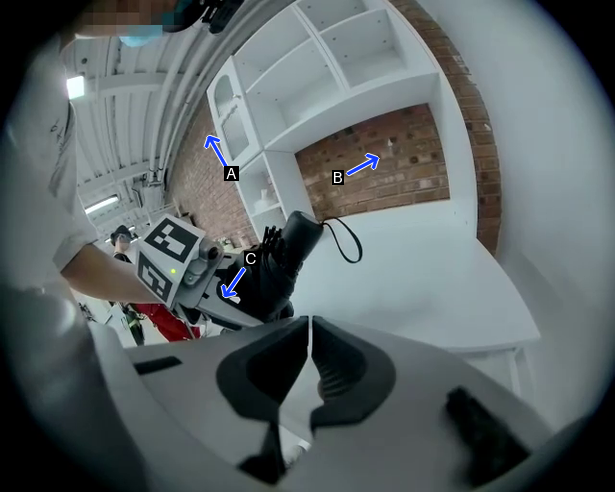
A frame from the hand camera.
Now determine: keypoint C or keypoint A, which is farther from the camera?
keypoint A
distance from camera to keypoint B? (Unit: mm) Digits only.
631
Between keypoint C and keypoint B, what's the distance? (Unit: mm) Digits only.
815
